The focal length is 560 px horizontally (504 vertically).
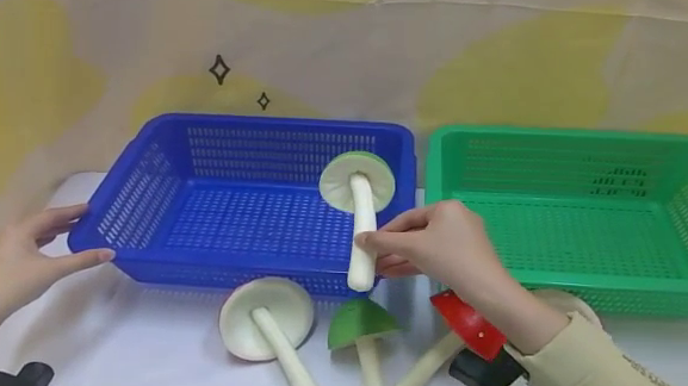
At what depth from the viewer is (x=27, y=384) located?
0.484 meters

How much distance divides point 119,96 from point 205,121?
11.3 cm

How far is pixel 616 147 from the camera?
70.6 centimetres

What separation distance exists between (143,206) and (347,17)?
1.159 feet

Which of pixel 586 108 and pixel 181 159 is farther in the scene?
pixel 181 159

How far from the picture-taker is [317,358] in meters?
0.585

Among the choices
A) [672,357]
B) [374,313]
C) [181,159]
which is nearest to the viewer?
[374,313]

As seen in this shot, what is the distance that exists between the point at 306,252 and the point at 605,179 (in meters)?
0.407

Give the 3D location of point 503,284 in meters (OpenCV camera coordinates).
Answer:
(0.115, 0.074, 0.407)

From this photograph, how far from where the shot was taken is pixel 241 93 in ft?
2.385

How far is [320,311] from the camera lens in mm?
614

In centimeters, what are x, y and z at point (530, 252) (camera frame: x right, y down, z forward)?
(23.2, 8.2, 69.7)

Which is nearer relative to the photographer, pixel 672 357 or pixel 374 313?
pixel 374 313

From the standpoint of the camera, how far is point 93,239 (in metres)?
0.595

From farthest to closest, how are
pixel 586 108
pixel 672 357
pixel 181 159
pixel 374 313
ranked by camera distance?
pixel 181 159 → pixel 586 108 → pixel 672 357 → pixel 374 313

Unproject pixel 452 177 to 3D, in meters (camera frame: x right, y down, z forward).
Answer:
(0.147, -0.023, 0.757)

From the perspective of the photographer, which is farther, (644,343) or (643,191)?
(643,191)

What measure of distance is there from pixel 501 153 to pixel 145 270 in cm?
47.0

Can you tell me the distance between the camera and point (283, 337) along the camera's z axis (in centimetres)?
57.1

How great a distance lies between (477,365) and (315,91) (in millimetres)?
432

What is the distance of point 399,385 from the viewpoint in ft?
1.779

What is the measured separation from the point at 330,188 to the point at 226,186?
0.955 ft

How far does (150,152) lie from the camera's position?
0.726 meters
